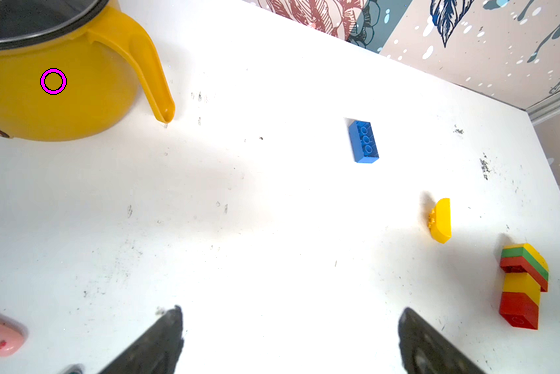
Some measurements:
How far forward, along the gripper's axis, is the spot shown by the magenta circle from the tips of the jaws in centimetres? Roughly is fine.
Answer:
About 13 cm.
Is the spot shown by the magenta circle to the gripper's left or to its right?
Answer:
Left.
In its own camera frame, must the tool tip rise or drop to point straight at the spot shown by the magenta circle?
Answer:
Up.
